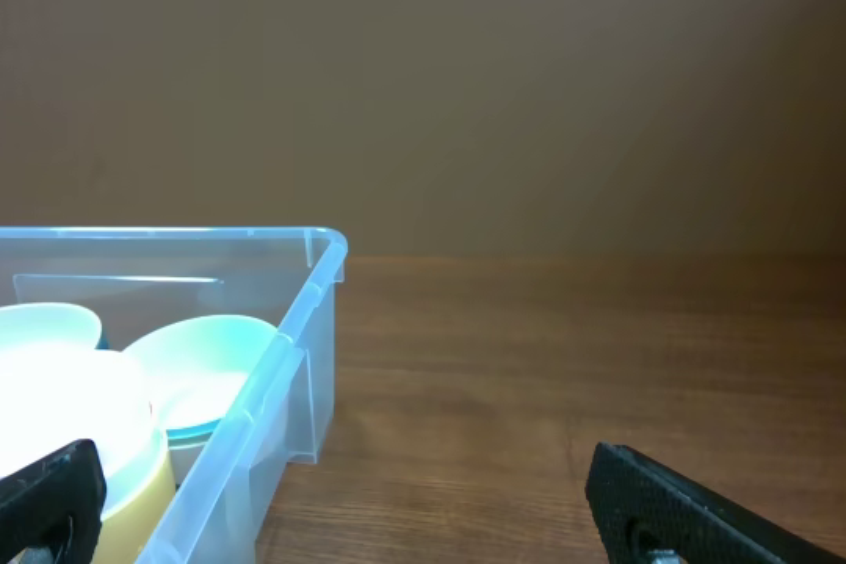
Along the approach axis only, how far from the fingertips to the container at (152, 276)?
0.282 meters
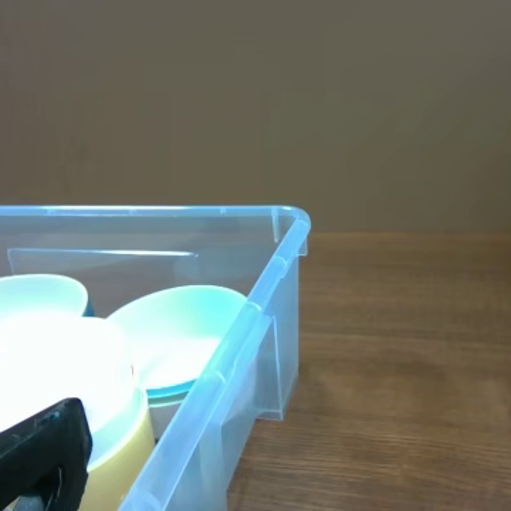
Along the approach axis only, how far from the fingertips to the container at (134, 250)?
0.282 meters
